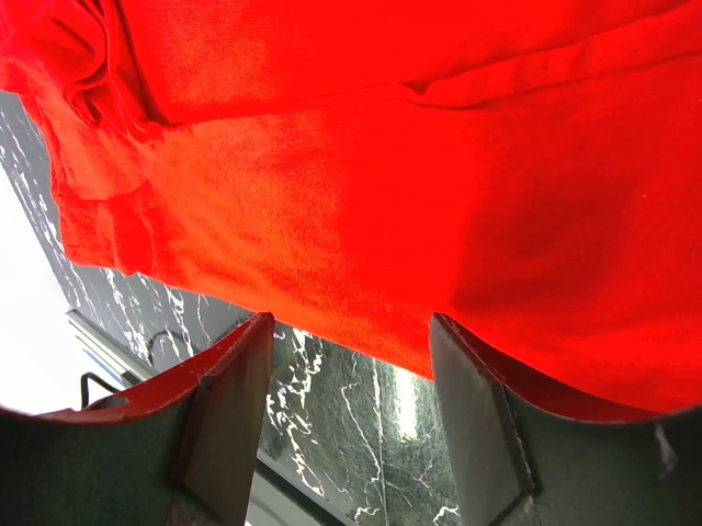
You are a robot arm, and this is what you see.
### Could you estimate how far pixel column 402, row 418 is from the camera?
21.6 centimeters

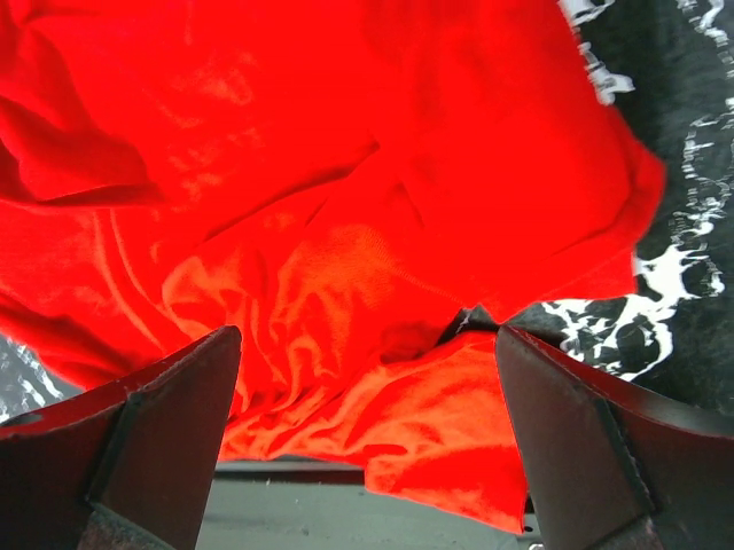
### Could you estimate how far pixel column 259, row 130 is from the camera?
21.6 centimeters

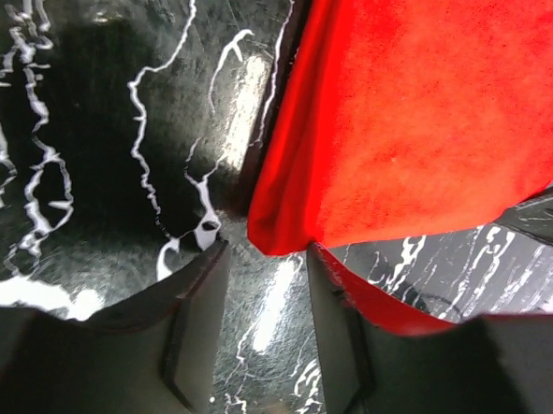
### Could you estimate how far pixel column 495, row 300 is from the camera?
44.9 centimeters

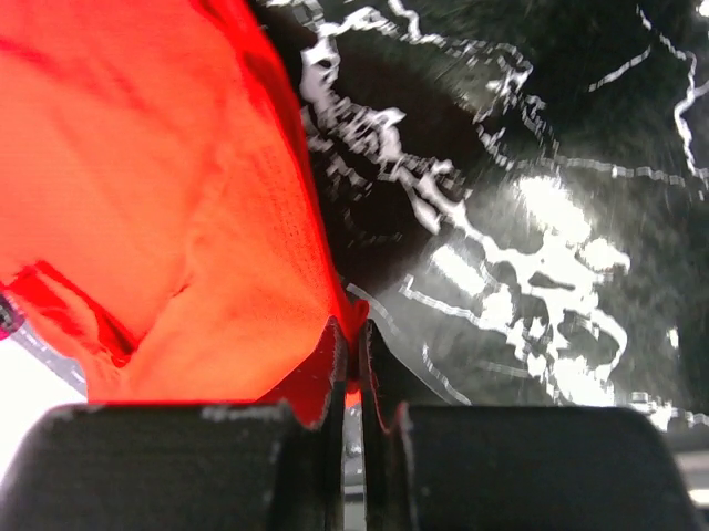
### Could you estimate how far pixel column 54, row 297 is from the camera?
31.8 centimeters

